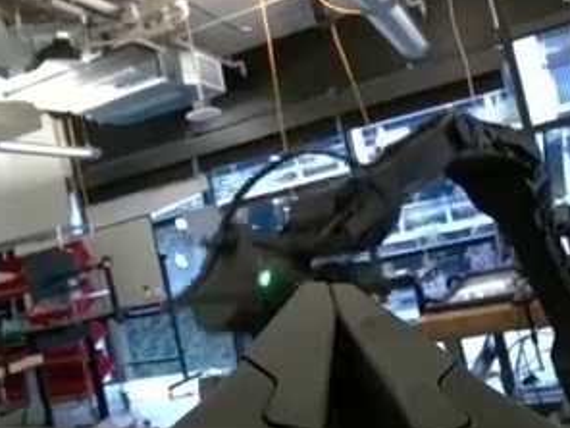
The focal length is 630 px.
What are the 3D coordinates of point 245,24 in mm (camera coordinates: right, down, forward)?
(-322, -1530, 5006)

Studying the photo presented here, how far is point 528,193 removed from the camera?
2.075 feet

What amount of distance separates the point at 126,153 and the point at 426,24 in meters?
2.808

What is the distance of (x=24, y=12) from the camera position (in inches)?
159.57

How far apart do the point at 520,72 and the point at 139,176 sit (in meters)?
3.255

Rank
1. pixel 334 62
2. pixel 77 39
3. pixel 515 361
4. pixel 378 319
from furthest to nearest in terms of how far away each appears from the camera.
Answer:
pixel 334 62
pixel 77 39
pixel 515 361
pixel 378 319

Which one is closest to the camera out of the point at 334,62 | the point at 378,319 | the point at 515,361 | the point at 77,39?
the point at 378,319

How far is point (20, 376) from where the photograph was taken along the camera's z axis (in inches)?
142.53

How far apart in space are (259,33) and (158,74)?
99.2cm

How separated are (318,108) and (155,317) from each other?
2.166 m

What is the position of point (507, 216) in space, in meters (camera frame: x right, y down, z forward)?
(0.231, 0.003, 0.652)

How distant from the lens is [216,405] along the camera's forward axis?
2.49 inches

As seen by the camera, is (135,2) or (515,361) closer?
(515,361)

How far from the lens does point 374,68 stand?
5012 millimetres

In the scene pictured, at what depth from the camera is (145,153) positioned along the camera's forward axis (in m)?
5.551

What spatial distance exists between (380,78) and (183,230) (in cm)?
203.0

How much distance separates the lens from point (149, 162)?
5.527 m

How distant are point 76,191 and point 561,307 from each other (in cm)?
550.5

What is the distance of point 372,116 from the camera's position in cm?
498.6

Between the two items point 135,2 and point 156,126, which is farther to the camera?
point 156,126

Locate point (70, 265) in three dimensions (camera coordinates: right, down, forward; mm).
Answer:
(-1519, 360, 4381)

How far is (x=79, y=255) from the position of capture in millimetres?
4415

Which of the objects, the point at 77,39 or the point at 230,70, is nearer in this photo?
the point at 77,39
